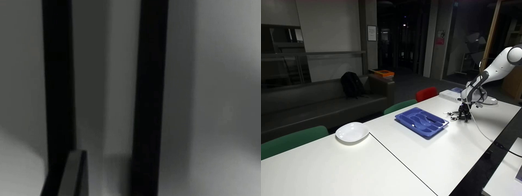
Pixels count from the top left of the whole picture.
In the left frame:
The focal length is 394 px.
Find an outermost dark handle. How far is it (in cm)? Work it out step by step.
Location: (151, 75)
Endpoints: (136, 77), (164, 78)
Apparent size = √((164 − 136)² + (78 − 77)²) = 28 px
Physical size ≈ 1.1 cm
Depth = focal length × physical size / apparent size = 394 × 1.1 / 28 = 15.5 cm
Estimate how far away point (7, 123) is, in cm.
16.0
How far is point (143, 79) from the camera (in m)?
0.149
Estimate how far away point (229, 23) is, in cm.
14.4
